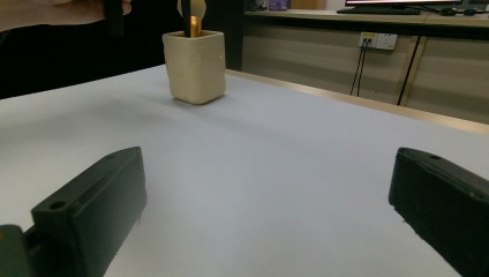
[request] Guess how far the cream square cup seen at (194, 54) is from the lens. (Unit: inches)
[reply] 14.9 in
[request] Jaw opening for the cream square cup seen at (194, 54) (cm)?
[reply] 9.6 cm
